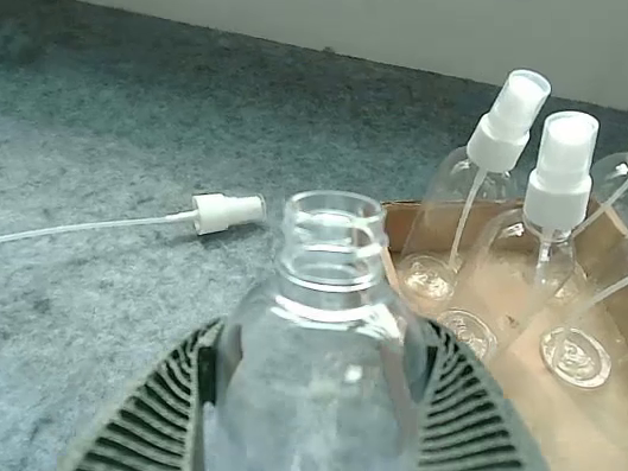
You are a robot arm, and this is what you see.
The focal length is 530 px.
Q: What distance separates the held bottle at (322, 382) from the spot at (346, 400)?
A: 0.006 m.
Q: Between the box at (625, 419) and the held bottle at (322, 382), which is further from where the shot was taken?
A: The box.
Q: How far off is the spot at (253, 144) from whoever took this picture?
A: 0.373 m.
